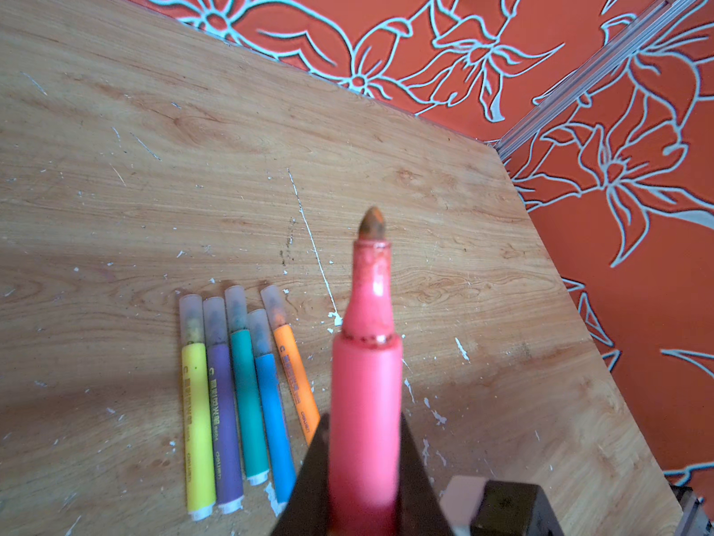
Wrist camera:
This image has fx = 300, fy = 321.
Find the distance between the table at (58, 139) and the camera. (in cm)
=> 23.6 centimeters.
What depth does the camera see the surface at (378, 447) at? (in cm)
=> 6.2 centimeters.
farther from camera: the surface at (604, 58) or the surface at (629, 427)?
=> The surface at (604, 58).
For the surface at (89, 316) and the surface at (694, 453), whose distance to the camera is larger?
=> The surface at (694, 453).
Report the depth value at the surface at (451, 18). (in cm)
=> 47.3 centimeters.
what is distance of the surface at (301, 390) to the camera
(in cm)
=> 24.4 centimeters.
